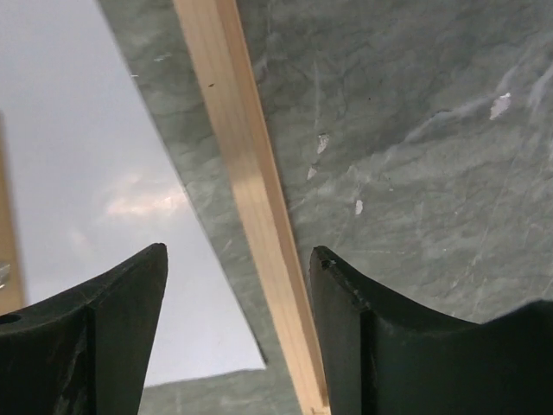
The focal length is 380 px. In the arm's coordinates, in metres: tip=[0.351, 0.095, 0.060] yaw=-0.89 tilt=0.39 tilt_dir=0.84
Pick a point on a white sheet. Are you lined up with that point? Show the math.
White sheet: pixel (18, 56)
Where the gripper would land: (244, 218)
Offset right in the picture ≈ -0.097 m
Offset up in the picture ≈ 0.069 m
Picture right, in the arm's axes = (cos(yaw), sin(yaw)) = (cos(-0.89), sin(-0.89)) = (0.629, -0.777)
Picture up, in the arm's axes = (-sin(yaw), cos(yaw)) = (0.777, 0.629)
Move = offset right * picture right + offset up * picture up = -0.097 * (0.629, -0.777) + 0.069 * (0.777, 0.629) = (-0.007, 0.119) m
New position = tip + move = (0.351, 0.095) + (-0.007, 0.119) = (0.344, 0.214) m
Length of the move = sqrt((-0.007)^2 + 0.119^2) = 0.119 m
Lined up (within 0.02 m)? 0.119 >= 0.02, so no
